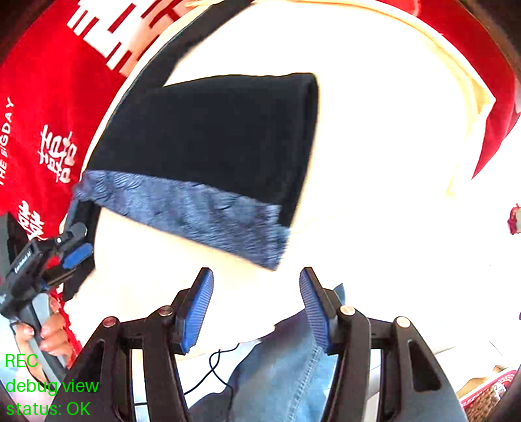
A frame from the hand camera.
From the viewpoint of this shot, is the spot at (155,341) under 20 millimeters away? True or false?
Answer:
False
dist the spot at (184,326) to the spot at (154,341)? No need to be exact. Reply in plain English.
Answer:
They're about 15 millimeters apart.
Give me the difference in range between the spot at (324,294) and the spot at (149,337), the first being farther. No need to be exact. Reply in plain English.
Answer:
Depth difference is 27 millimeters.
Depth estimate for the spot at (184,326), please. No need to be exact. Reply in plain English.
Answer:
I'd say 68 millimeters.
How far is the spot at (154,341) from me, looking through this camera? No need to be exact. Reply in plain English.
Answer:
It's about 56 millimeters away.
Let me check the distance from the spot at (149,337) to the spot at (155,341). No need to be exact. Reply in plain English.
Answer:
4 millimeters or so.
